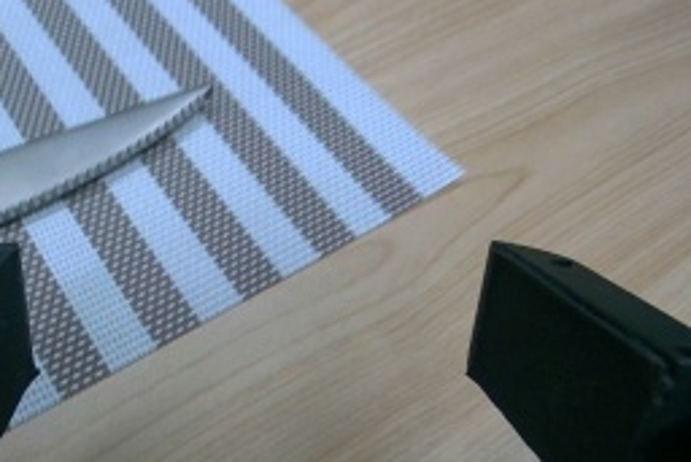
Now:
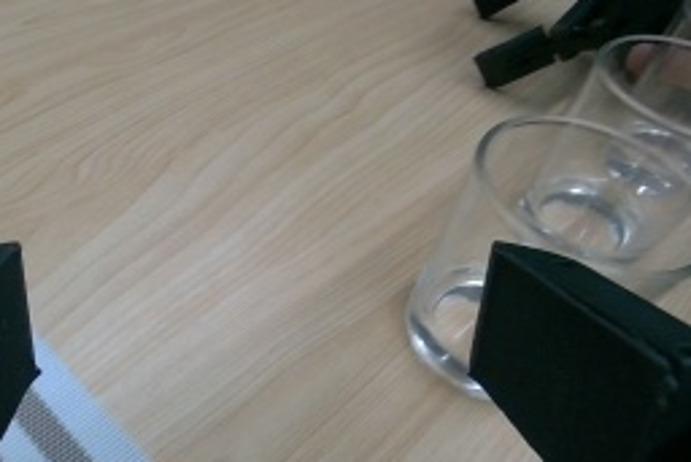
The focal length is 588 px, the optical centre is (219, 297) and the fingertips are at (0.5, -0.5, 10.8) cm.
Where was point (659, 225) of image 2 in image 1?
out of view
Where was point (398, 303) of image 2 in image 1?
out of view
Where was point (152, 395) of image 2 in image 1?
[435, 89]
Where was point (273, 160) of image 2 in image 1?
out of view
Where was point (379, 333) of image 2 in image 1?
out of view
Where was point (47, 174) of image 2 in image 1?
out of view
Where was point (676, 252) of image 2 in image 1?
out of view
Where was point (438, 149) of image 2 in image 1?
out of view
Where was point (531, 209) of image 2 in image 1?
out of view
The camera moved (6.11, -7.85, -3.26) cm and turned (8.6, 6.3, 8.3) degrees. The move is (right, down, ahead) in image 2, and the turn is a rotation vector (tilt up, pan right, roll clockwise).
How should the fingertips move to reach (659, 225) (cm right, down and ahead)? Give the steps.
Match in image 1: out of view, so can't triangulate
Depth ≈ 19.8 cm
Right of the camera ≈ 15.0 cm
Down from the camera ≈ -2.5 cm
From the fingertips = (right, down, depth) - fingertips = (15.0, -2.5, 19.8) - (0.5, -0.5, 10.8) = (14.5, -2.0, 9.0) cm
If I closed now, would that point be between the fingertips? no
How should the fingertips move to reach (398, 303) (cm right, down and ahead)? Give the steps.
Match in image 1: out of view, so can't triangulate
Depth ≈ 25.6 cm
Right of the camera = (x - centre x) × depth / focal length = (398 - 219) × 25.6 / 588 = 7.8 cm
Down from the camera = (y - centre y) × depth / focal length = (303 - 297) × 25.6 / 588 = 0.3 cm
From the fingertips = (right, down, depth) - fingertips = (7.8, 0.3, 25.6) - (0.5, -0.5, 10.8) = (7.3, 0.8, 14.8) cm
If I closed now, would that point be between the fingertips? no
